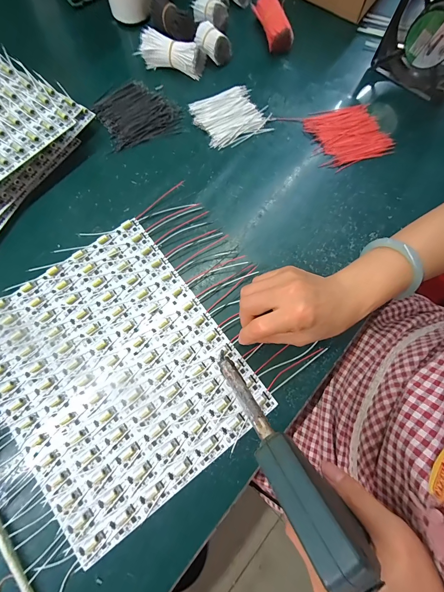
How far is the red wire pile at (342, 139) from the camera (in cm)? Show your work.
Opposite edges: (301, 121), (394, 145)
Real size ≈ 13.8 cm
Size in the image = √((394 − 301)² + (145 − 121)²) = 96 px
Focal length ≈ 270 px
Distance from the camera = focal length × real size ÷ size in the image = 270 × 13.8 ÷ 96 = 38.8 cm
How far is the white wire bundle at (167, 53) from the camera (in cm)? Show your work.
Opposite edges: (139, 45), (204, 66)
Real size ≈ 10.2 cm
Size in the image = √((204 − 139)² + (66 − 45)²) = 68 px
Distance from the camera = focal length × real size ÷ size in the image = 270 × 10.2 ÷ 68 = 40.5 cm
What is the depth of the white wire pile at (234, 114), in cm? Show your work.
Opposite edges: (188, 105), (269, 130)
Real size ≈ 12.4 cm
Size in the image = √((269 − 188)² + (130 − 105)²) = 85 px
Distance from the camera = focal length × real size ÷ size in the image = 270 × 12.4 ÷ 85 = 39.4 cm
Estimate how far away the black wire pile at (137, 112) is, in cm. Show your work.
Opposite edges: (111, 143), (180, 108)
Real size ≈ 11.3 cm
Size in the image = √((180 − 111)² + (143 − 108)²) = 77 px
Distance from the camera = focal length × real size ÷ size in the image = 270 × 11.3 ÷ 77 = 39.6 cm
